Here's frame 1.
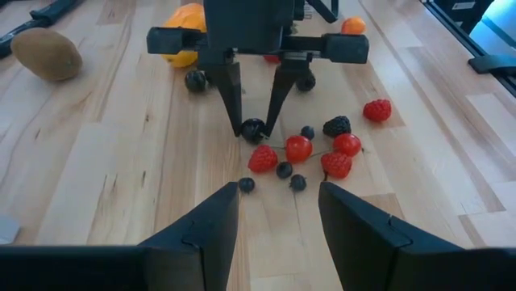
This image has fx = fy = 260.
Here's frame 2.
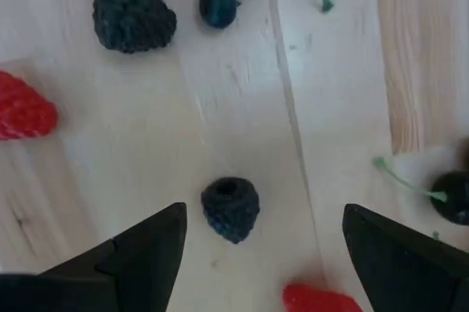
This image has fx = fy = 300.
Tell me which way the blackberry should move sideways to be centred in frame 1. left
